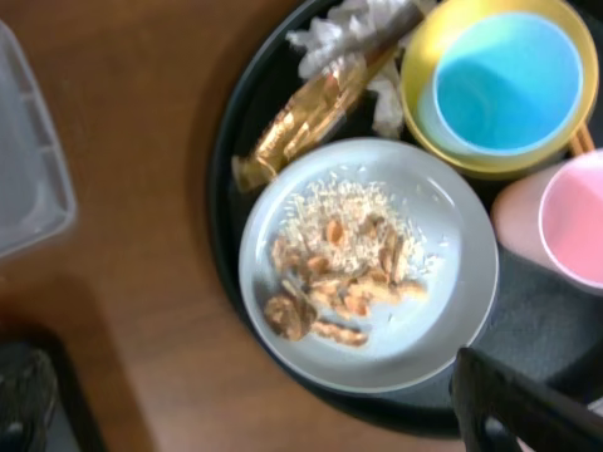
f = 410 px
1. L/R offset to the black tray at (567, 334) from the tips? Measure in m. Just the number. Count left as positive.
-0.234
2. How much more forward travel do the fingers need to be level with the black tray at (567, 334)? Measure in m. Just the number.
0.168
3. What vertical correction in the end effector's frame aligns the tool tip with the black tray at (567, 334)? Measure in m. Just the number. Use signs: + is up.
-0.134
